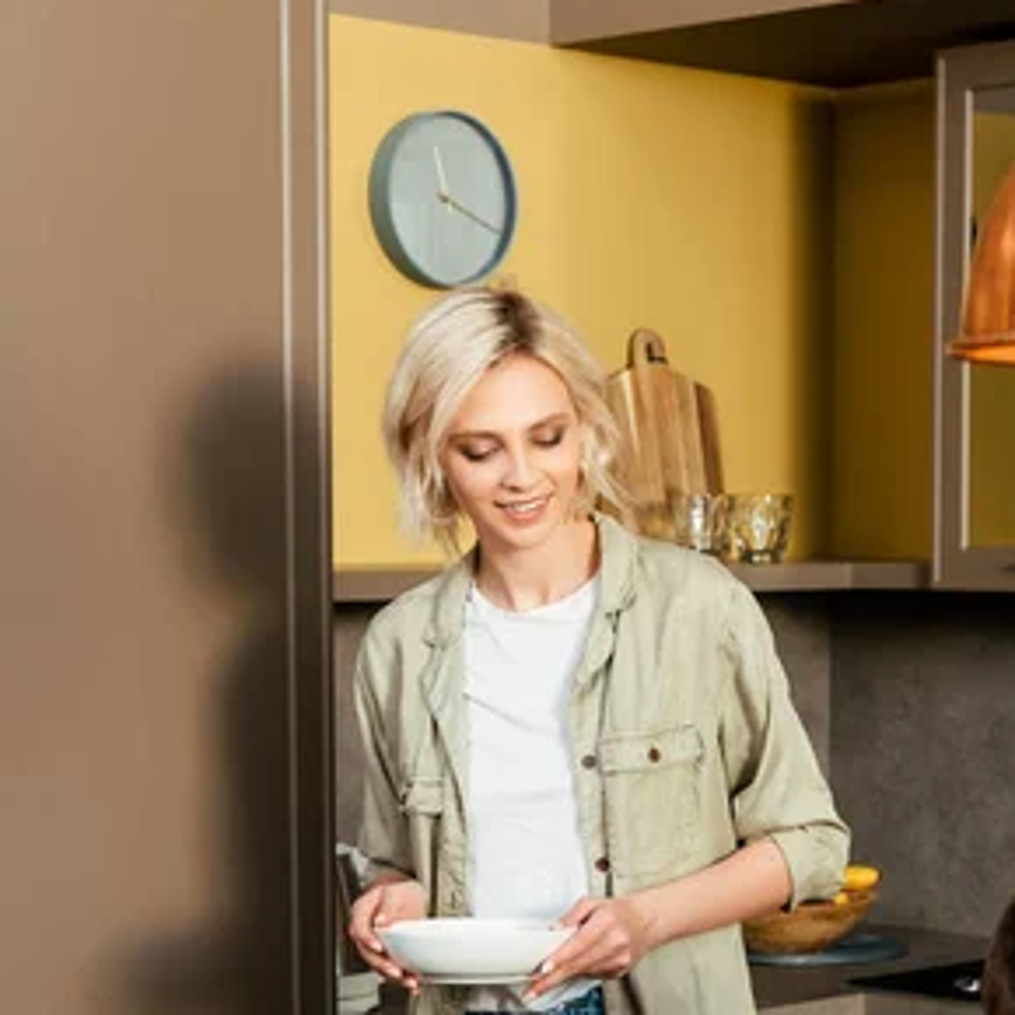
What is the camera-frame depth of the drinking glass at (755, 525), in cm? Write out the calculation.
Edges: (759, 495), (759, 565)
True span parallel to the image plane ≈ 10.4 cm
Span in the image = 565 − 495 = 70 px
Focal length ≈ 3020 px
Depth = focal length × true span / span in the image = 3020 × 10.4 / 70 = 448.7 cm
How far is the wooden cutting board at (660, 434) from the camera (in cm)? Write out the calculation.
Edges: (652, 330), (672, 540)
True span parallel to the image plane ≈ 30.7 cm
Span in the image = √((672 − 652)² + (540 − 330)²) = 211 px
Depth = focal length × true span / span in the image = 3020 × 30.7 / 211 = 439.4 cm
